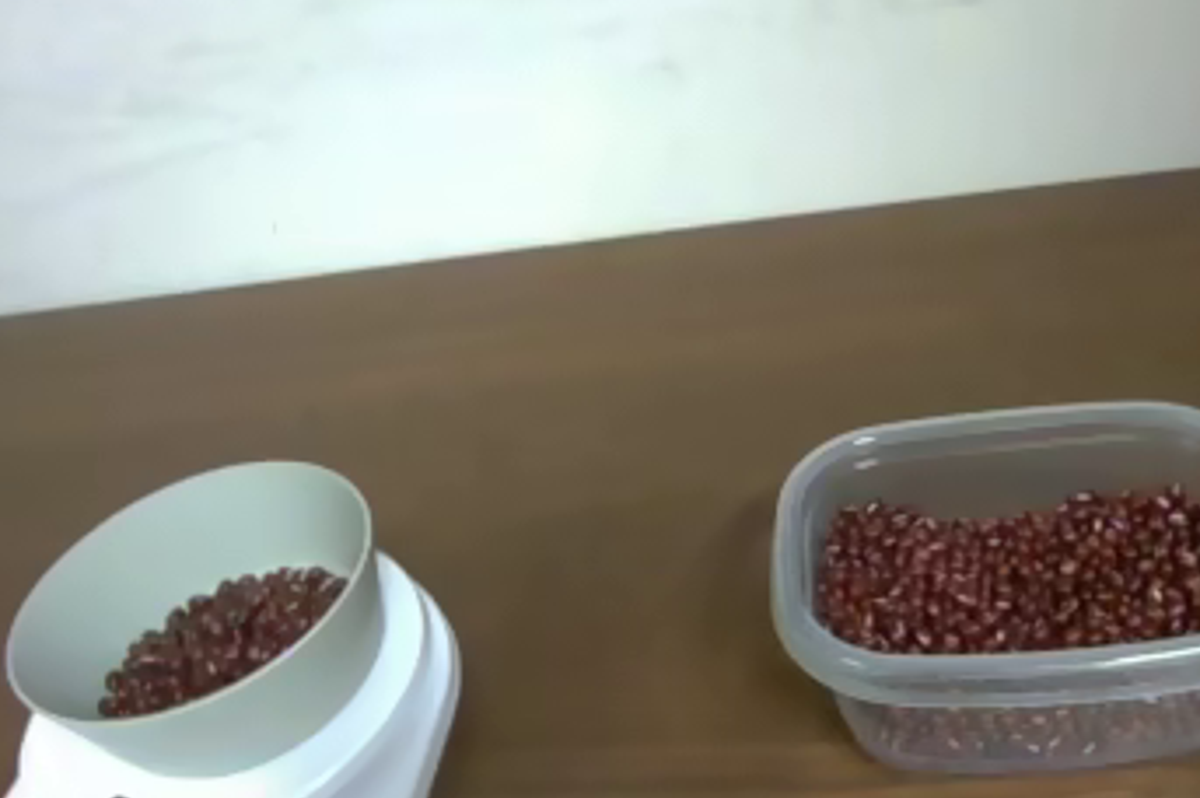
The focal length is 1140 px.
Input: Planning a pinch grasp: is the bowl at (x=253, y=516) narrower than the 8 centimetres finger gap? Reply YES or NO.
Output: NO
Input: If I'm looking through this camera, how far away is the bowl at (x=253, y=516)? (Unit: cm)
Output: around 42.3 centimetres
